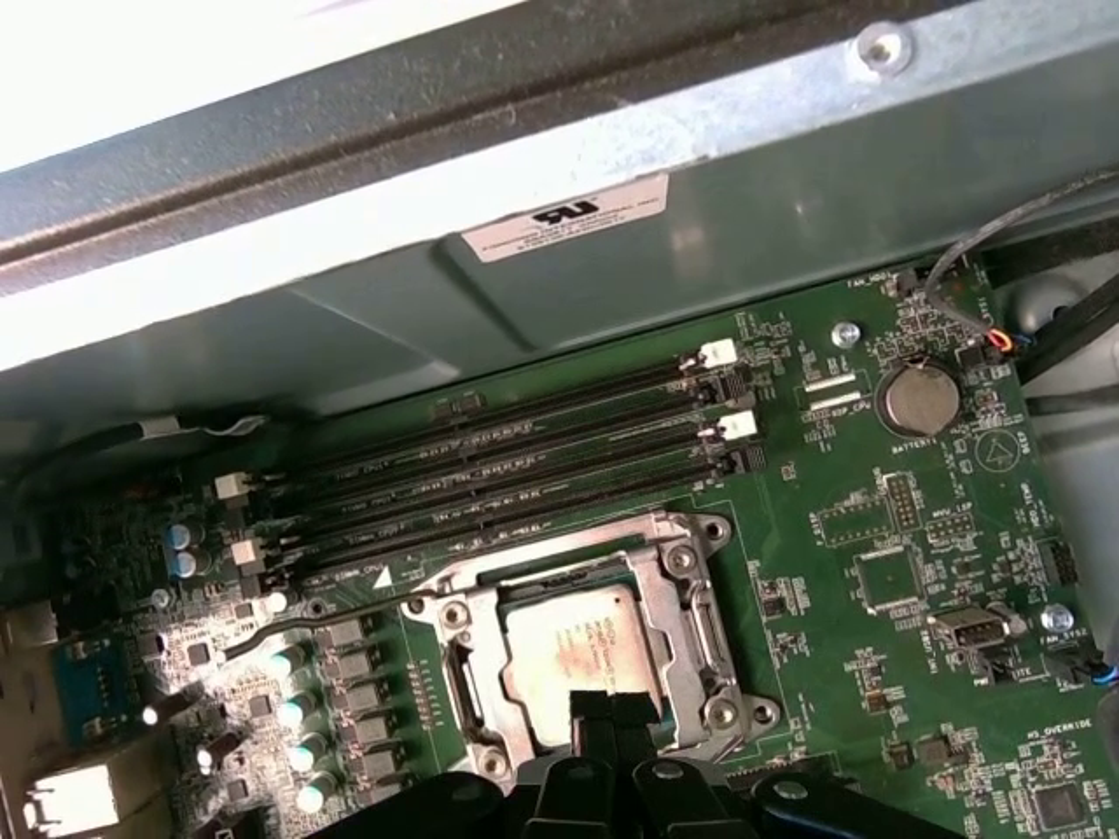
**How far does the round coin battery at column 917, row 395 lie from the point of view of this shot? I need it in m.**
0.196 m

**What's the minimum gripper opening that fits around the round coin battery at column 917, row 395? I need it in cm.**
2.2 cm

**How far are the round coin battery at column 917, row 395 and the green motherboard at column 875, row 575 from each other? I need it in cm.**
5.4 cm

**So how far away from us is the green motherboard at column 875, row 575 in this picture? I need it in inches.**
8.0 in

